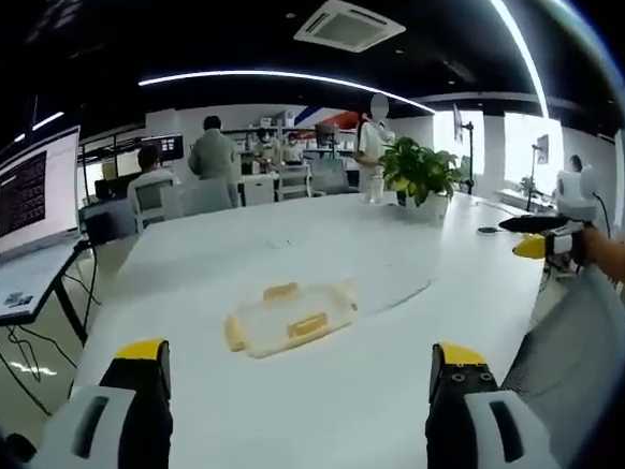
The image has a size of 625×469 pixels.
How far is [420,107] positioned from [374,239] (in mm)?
7679

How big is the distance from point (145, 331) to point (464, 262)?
0.723m

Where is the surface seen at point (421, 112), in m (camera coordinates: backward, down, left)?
(-6.191, -4.113, -3.699)

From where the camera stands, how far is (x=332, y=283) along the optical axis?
44.1 centimetres

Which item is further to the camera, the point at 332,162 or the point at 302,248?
the point at 332,162

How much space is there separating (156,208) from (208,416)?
221.6 centimetres

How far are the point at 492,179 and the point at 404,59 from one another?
376.3 cm

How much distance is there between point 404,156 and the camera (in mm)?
819

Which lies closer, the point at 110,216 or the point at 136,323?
the point at 136,323

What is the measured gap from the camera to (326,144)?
4758 millimetres

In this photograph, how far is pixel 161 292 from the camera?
39.3cm

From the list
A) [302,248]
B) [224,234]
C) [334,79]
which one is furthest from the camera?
[334,79]

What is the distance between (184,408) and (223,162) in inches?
104.26

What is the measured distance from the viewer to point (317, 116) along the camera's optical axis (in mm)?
6382

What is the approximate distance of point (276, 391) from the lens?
21.3 cm

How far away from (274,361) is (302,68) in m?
5.679

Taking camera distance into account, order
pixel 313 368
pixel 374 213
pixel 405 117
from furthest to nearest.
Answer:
pixel 405 117 → pixel 374 213 → pixel 313 368

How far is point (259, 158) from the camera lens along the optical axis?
473.0cm

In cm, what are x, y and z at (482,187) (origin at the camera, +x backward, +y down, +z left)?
(-481.6, -131.1, -465.9)

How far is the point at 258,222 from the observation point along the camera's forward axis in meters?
0.878

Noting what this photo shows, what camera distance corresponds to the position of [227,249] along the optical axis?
616 mm

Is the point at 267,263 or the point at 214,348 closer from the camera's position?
the point at 214,348

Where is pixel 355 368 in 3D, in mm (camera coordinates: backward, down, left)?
(-244, 166, -56)
